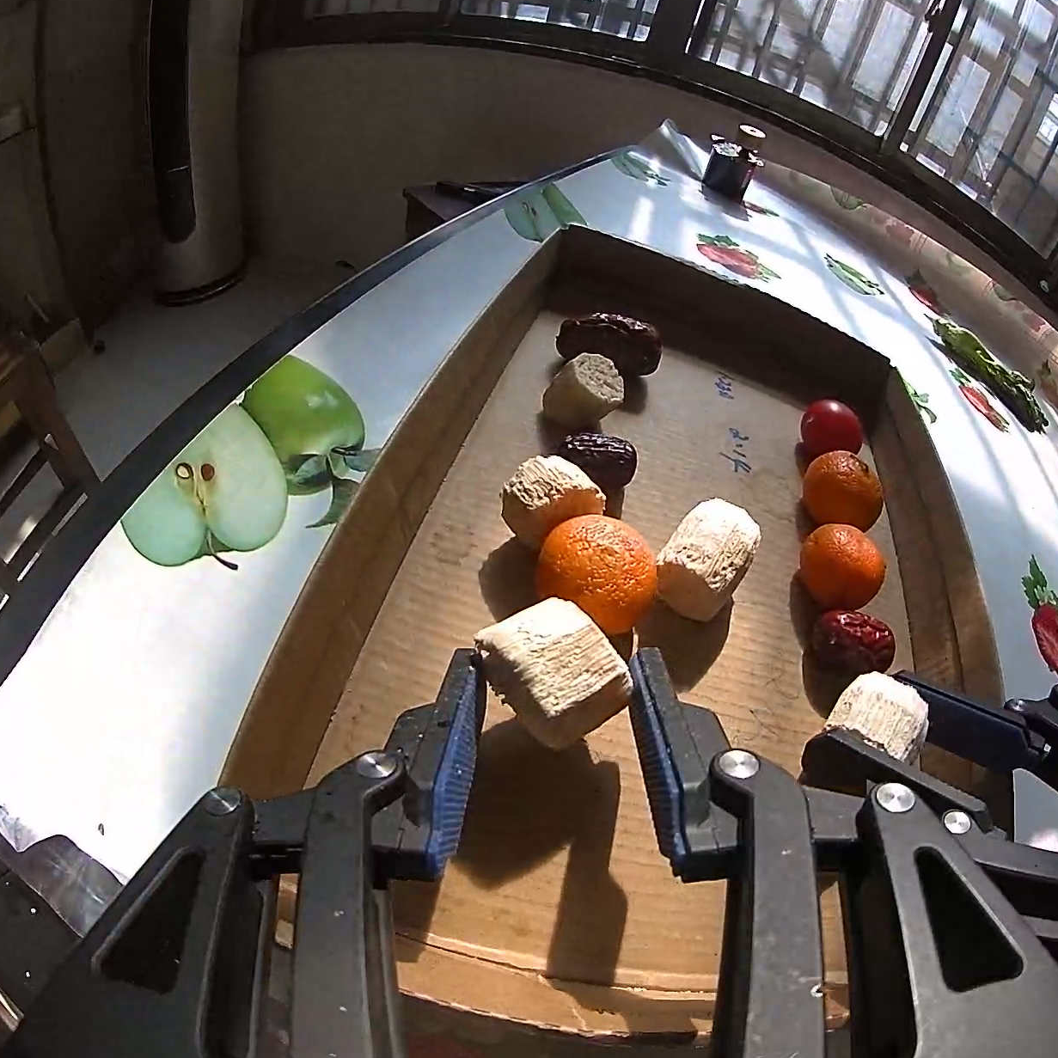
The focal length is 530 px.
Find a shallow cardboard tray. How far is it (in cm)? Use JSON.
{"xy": [733, 290], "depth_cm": 24.6}
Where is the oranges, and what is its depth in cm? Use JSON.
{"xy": [597, 571], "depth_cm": 13.2}
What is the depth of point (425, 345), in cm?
20.1
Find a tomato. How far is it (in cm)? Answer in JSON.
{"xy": [832, 428], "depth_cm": 20.8}
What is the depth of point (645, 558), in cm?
13.9
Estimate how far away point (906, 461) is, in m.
0.220
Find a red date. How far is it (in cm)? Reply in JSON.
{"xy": [853, 640], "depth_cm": 14.6}
